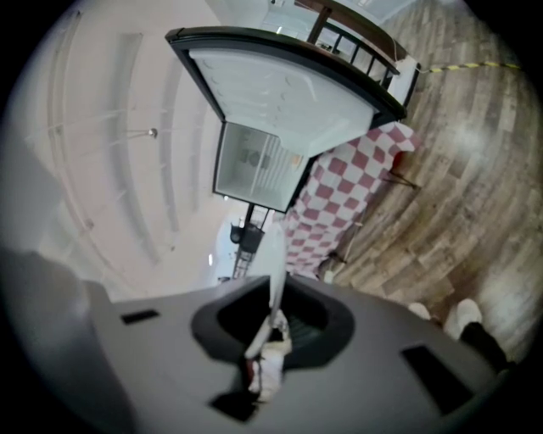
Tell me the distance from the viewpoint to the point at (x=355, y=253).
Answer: 1037 mm.
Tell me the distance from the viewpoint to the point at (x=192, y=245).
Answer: 4345 mm.
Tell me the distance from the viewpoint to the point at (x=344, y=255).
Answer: 1148 mm.
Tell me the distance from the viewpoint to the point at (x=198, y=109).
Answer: 2868 mm.
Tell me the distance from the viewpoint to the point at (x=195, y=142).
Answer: 3539 mm.
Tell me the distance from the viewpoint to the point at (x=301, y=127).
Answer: 368 mm.
